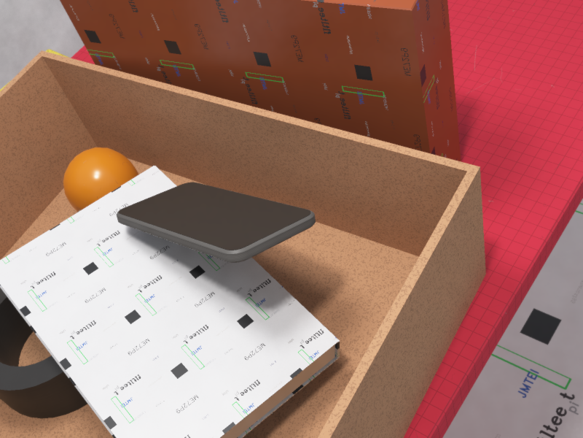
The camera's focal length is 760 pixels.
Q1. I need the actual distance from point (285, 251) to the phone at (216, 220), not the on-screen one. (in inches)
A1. 4.8

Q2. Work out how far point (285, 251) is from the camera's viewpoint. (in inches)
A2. 24.2

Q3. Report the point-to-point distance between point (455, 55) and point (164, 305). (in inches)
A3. 14.7

